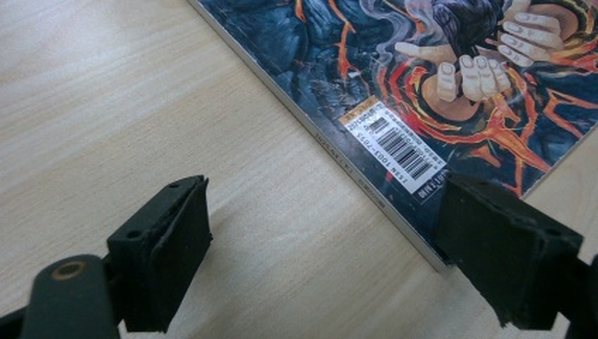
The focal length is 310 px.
Lengthwise, the barcode label at pixel (382, 133) comes in at around 0.038 meters.
The photo places the magazine at pixel (432, 88) at a depth of 0.127 meters.
